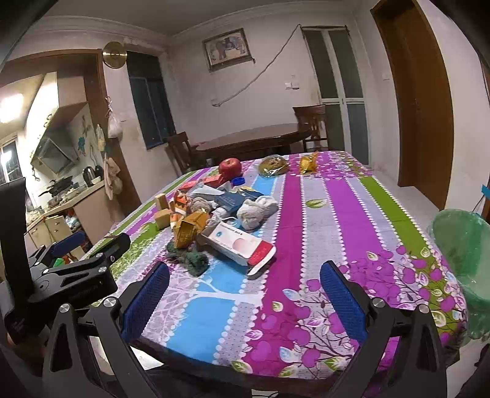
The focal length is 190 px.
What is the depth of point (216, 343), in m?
0.16
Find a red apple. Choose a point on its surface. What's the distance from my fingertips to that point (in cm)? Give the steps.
Where the fingertips would meet: pixel (245, 261), depth ~ 12.9 cm
Red apple: pixel (230, 167), depth ~ 60.9 cm
Forward = object depth - fingertip depth = 60.9 - 12.9 = 48.0 cm
Right of the fingertips ~ -4.7 cm
Down from the fingertips ~ -17.2 cm
Total distance = sqrt(forward**2 + right**2 + down**2) = sqrt(48.0**2 + (-4.7)**2 + (-17.2)**2) = 51.2 cm
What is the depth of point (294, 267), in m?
0.24
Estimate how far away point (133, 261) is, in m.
0.33
